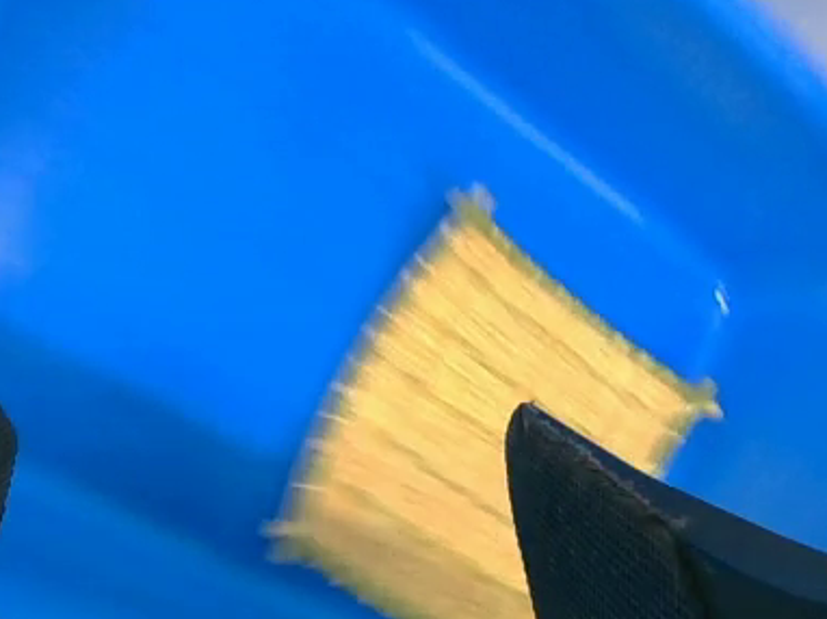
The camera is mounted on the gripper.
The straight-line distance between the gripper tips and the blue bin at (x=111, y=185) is 27.7 cm.
